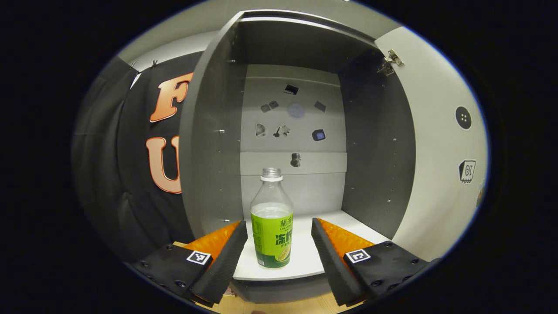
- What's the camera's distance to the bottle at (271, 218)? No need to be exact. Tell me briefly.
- 7 in or so.
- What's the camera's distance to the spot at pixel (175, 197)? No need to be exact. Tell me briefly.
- 22 in or so.
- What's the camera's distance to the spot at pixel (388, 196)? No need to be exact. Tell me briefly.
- 10 in or so.
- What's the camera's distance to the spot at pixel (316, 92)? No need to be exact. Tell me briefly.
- 18 in or so.
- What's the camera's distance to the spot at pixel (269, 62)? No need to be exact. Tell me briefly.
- 16 in or so.
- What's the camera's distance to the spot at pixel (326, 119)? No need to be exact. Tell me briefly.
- 18 in or so.
